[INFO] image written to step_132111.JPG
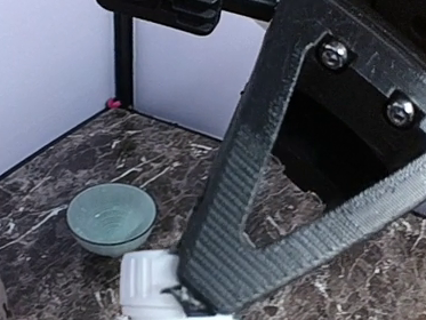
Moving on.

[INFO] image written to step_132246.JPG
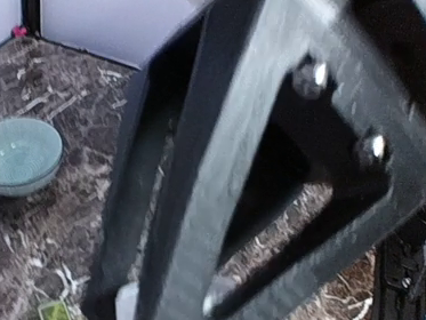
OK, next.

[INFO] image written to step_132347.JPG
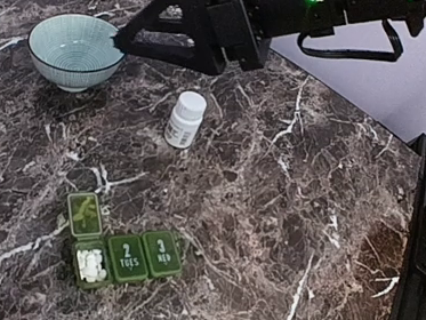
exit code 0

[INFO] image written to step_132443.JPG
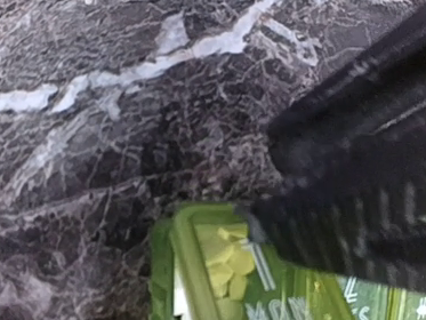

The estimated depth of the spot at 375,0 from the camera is 13.2 centimeters.
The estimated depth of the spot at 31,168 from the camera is 8.6 centimeters.
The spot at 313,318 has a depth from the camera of 7.4 centimeters.
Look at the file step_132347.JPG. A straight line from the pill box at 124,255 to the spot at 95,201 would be 5.6 centimeters long.
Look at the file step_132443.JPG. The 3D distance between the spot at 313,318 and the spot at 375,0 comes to 11.6 centimeters.
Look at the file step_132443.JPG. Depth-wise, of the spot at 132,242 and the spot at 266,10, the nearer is the spot at 132,242.
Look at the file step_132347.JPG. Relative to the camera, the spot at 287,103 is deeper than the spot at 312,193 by 9.5 centimeters.
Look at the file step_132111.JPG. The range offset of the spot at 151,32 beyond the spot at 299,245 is 69.2 centimeters.
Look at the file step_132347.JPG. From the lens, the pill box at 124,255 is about 30.7 centimeters away.
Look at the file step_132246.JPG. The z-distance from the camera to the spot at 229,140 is 6.6 centimeters.
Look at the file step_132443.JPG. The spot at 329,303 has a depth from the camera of 7.6 centimeters.
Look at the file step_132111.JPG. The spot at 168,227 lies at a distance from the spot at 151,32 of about 43.2 centimeters.
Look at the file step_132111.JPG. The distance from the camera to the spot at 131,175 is 61.9 centimeters.
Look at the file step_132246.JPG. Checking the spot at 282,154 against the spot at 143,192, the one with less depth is the spot at 143,192.
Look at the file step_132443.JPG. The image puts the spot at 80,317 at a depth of 8.6 centimeters.
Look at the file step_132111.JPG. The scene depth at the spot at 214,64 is 73.5 centimeters.
